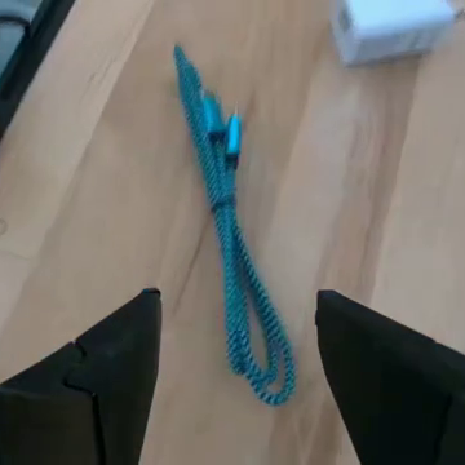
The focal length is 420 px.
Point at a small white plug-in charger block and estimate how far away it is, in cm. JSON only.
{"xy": [385, 30], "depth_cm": 18.4}
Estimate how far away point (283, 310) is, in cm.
16.7
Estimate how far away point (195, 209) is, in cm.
18.5
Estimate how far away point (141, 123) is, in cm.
20.2
